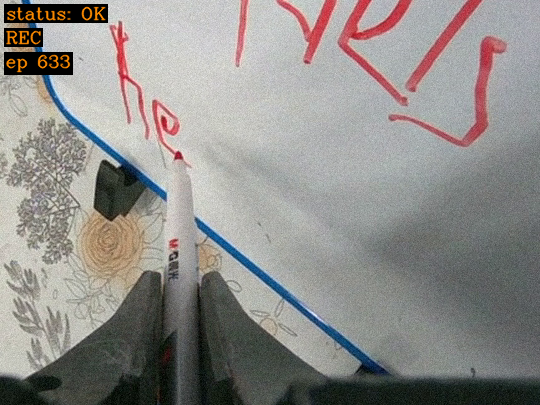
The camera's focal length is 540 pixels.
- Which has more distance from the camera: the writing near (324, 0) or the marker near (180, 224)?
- The marker
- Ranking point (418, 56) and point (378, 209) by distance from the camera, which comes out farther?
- Point (378, 209)
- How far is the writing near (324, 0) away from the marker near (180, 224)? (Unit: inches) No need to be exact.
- Approximately 3 in
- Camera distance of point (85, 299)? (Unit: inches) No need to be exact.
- Approximately 11 in
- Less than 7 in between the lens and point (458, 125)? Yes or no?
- Yes
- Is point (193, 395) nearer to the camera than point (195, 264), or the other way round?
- Point (193, 395)
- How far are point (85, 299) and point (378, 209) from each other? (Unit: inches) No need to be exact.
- Approximately 7 in
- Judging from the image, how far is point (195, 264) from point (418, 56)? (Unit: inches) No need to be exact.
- Approximately 3 in
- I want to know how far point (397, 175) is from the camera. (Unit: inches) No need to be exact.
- Approximately 6 in
